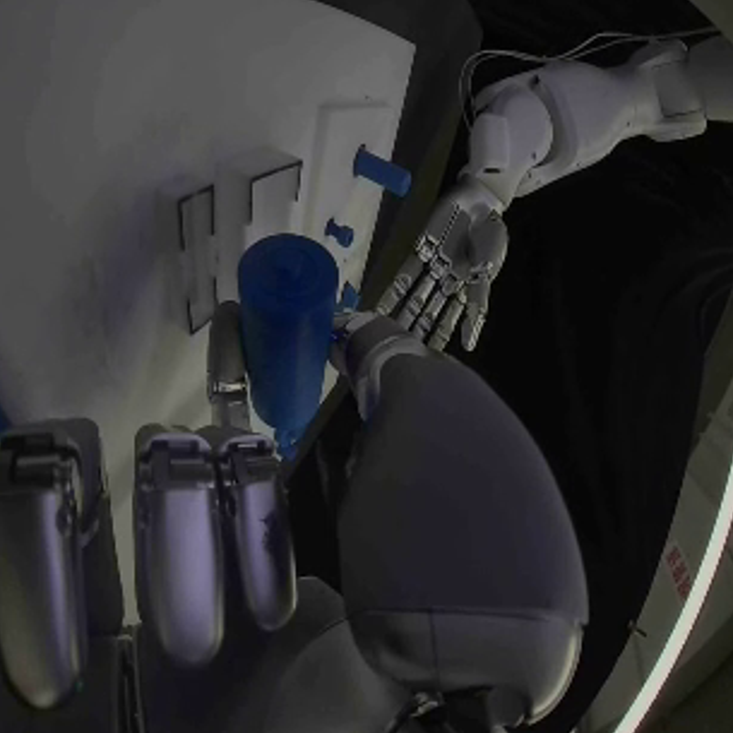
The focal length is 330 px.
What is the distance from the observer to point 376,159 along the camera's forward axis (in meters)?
0.229

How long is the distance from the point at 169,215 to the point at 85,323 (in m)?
0.048

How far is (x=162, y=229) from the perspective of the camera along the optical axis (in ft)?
0.355

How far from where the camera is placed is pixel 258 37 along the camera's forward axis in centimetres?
11.1

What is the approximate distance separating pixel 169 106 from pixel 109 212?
1.52 inches

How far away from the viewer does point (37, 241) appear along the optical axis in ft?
0.199

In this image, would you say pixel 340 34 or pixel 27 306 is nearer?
pixel 27 306

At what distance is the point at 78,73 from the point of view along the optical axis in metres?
0.054

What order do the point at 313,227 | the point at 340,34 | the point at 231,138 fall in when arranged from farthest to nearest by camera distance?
1. the point at 313,227
2. the point at 340,34
3. the point at 231,138

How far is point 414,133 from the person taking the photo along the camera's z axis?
0.380 metres

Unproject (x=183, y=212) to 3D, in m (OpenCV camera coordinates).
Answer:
(-0.067, -0.048, 0.104)

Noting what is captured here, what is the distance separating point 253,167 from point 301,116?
0.181ft

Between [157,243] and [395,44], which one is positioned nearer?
[157,243]

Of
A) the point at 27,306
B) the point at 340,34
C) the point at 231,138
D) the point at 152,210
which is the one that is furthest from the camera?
the point at 340,34

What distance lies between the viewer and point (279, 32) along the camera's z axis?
121 millimetres

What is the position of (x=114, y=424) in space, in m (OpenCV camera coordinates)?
(-0.116, 0.021, 0.118)

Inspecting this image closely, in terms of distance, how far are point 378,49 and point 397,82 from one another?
5.7 cm

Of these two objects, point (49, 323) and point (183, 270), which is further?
point (183, 270)

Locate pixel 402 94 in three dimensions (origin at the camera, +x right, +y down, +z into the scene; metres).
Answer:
(0.044, -0.213, 0.283)

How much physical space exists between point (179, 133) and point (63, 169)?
0.047 metres

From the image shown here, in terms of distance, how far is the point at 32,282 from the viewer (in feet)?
0.207

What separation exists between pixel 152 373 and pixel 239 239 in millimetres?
68

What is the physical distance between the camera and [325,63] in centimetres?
16.2
